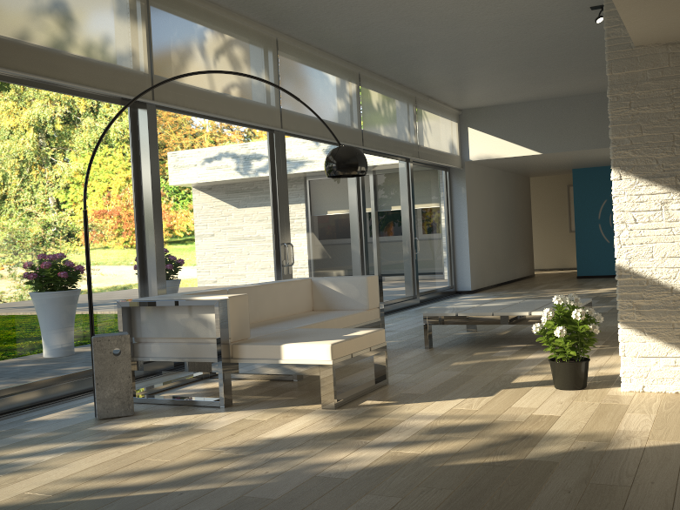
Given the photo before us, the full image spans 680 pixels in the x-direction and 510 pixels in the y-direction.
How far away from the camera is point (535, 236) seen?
19429 millimetres

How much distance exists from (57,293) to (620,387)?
365cm

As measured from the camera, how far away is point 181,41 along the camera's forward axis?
6267 millimetres

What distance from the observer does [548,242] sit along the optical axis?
63.3 feet

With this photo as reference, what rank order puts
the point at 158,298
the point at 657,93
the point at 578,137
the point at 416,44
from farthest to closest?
the point at 578,137, the point at 416,44, the point at 158,298, the point at 657,93

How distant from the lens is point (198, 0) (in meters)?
6.45

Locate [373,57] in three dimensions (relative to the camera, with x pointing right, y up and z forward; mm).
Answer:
(381, 2262, 8856)

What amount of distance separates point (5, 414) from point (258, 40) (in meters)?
4.12

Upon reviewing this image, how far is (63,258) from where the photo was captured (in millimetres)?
5285

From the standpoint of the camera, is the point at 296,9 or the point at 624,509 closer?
the point at 624,509

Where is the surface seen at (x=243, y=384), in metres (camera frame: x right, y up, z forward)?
(-0.67, -0.89, 5.36)

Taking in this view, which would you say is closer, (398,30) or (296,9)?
(296,9)

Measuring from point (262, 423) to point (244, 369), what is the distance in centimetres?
56

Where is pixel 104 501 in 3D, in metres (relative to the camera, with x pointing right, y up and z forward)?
(-0.89, -0.94, 2.96)

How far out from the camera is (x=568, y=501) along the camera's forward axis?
263 centimetres

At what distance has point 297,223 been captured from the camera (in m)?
7.94

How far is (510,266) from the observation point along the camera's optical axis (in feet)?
49.6

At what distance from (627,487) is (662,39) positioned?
8.40 feet

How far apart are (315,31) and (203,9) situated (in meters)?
1.45

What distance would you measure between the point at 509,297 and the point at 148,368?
7.67 metres

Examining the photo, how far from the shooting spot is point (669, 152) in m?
4.22

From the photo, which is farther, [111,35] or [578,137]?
[578,137]

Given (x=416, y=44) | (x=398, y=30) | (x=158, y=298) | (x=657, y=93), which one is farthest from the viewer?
(x=416, y=44)
